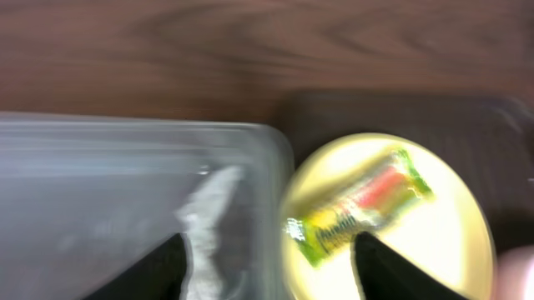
how far ahead along the gripper direction is the yellow plate at column 438, row 234
Report lengths in m. 0.123 meters
Horizontal alignment with the yellow plate at column 438, row 234 requires moving which way, left or right? right
